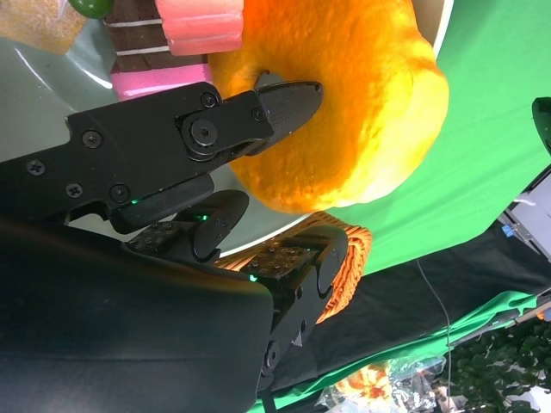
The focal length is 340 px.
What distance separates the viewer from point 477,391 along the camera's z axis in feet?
10.988

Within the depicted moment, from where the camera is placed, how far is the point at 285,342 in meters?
0.097

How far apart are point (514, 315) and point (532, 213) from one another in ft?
4.759

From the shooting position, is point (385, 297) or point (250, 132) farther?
point (385, 297)

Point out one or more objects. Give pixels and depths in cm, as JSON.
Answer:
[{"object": "bun", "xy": [362, 113], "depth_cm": 11.3}, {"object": "bowl", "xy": [52, 77], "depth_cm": 17.0}]

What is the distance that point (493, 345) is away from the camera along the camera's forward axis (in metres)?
3.513

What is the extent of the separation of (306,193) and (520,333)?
4.371 m

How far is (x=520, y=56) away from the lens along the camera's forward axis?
281 mm

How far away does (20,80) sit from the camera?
16.5 centimetres

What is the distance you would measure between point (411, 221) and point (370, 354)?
466 millimetres

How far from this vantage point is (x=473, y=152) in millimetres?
374

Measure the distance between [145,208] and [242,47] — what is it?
0.095 m

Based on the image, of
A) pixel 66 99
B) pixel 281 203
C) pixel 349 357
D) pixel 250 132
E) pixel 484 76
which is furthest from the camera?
pixel 349 357

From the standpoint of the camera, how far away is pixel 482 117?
1.080 ft

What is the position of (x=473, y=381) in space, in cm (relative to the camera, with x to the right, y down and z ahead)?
(198.5, 181.1, 339.3)

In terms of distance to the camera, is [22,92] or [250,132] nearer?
[250,132]

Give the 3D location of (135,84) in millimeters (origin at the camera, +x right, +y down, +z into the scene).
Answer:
(-67, -56, 153)

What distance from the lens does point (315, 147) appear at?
0.133 meters
